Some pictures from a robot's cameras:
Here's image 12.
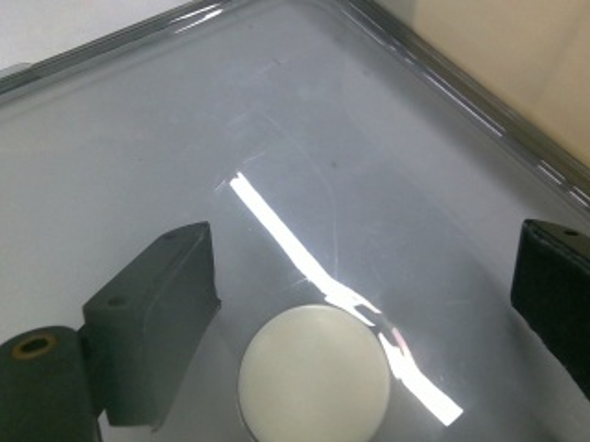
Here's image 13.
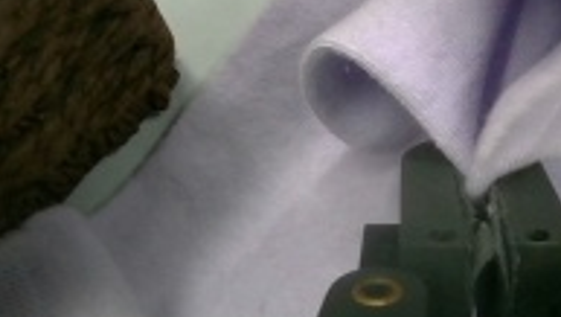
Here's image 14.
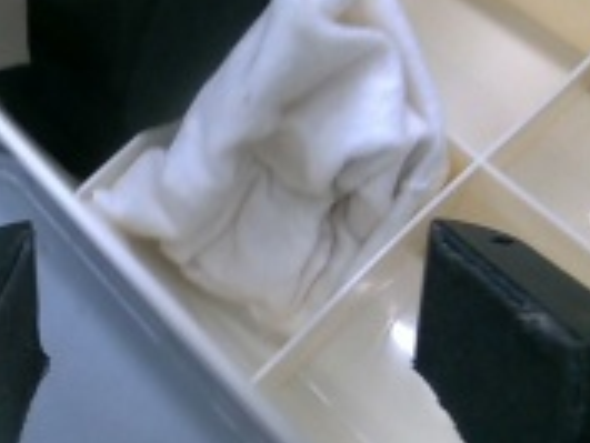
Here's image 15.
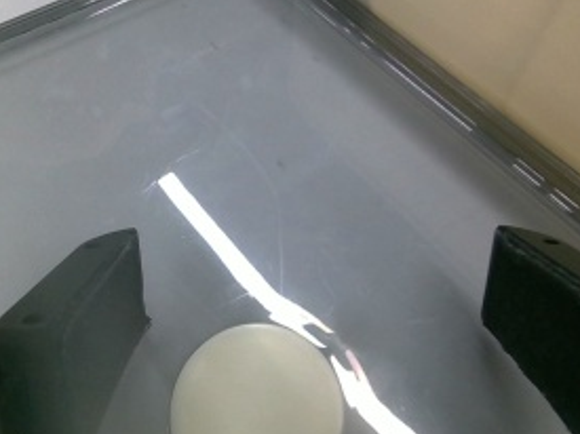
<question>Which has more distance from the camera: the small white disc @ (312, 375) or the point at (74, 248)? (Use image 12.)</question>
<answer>That's the point at (74, 248).</answer>
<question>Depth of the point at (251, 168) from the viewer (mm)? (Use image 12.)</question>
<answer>131 mm from the camera.</answer>
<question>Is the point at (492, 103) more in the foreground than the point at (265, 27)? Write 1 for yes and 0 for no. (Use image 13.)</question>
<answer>1</answer>
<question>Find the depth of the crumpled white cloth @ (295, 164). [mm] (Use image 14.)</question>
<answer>Around 155 mm.</answer>
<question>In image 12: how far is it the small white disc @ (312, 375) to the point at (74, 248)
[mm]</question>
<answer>Roughly 79 mm.</answer>
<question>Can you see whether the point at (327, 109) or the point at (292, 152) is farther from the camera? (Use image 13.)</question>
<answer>The point at (292, 152), it's more distant.</answer>
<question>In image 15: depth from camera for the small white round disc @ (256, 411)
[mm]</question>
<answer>Around 92 mm.</answer>
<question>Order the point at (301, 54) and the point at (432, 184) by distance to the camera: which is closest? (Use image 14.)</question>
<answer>The point at (301, 54) is in front.</answer>
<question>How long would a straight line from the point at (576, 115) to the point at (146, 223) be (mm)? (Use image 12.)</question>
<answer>134 mm or so.</answer>
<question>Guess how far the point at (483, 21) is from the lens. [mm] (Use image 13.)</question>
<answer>88 mm.</answer>
